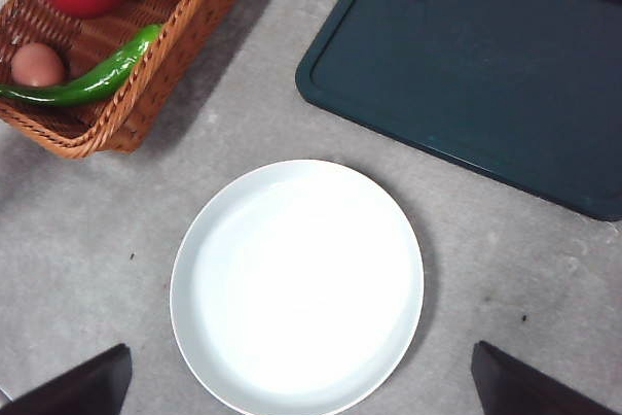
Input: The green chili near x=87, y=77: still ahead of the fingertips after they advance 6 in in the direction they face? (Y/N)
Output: Y
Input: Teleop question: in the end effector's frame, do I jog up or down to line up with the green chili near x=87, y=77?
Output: Up
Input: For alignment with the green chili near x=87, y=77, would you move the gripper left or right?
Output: Left
